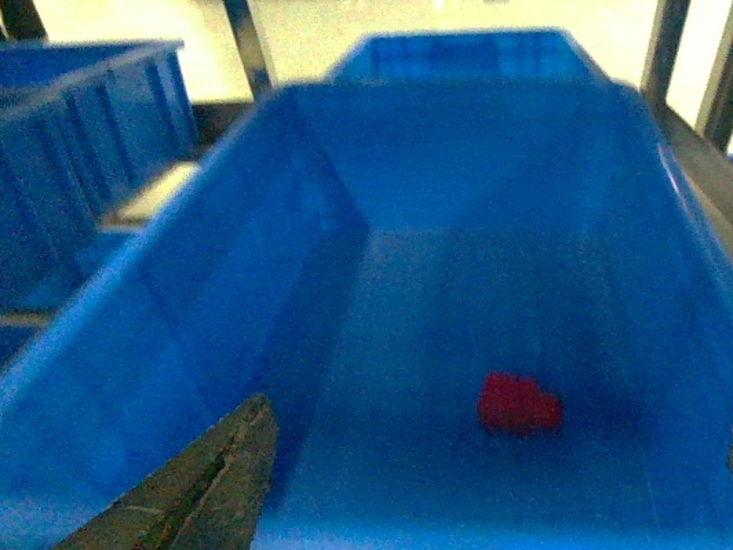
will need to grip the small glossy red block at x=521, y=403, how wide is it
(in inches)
around 1.7in
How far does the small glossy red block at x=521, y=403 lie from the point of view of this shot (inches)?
around 15.7in
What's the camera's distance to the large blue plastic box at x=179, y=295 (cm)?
around 33.3cm
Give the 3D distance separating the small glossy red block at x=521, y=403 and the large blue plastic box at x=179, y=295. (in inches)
around 9.3in
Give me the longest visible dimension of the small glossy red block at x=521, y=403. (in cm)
around 6.0cm
